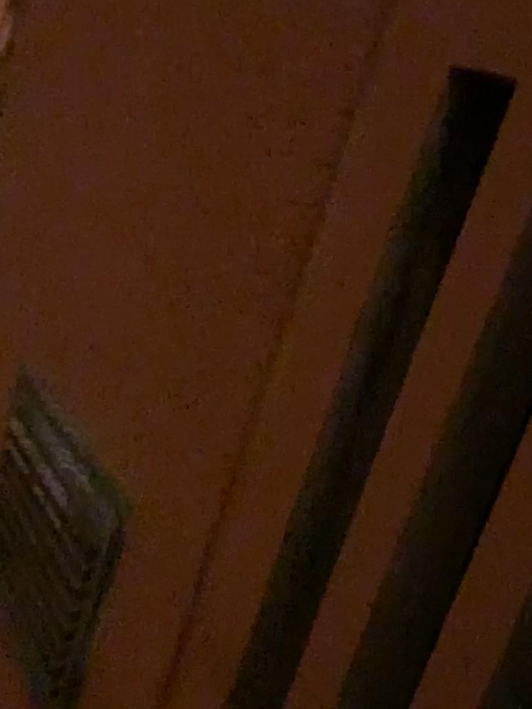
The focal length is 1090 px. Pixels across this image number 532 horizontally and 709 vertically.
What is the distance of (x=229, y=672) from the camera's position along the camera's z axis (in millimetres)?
1087

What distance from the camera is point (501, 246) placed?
0.88 m

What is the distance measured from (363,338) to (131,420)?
401 mm

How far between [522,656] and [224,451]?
0.40 meters

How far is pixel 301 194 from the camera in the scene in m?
1.08

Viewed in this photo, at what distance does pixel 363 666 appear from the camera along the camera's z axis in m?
0.99

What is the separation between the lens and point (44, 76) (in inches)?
73.8

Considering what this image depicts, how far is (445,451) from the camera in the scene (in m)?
0.92

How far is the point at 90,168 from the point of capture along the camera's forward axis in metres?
1.60

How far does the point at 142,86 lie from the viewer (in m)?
1.46

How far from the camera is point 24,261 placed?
183 centimetres

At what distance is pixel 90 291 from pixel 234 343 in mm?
440

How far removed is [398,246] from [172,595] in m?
0.49

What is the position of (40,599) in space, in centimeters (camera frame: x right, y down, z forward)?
(-32, 35, 151)

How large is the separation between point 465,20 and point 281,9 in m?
0.27

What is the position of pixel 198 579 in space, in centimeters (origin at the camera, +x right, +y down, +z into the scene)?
(-7, 24, 115)

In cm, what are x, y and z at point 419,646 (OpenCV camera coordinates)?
(14, 27, 101)
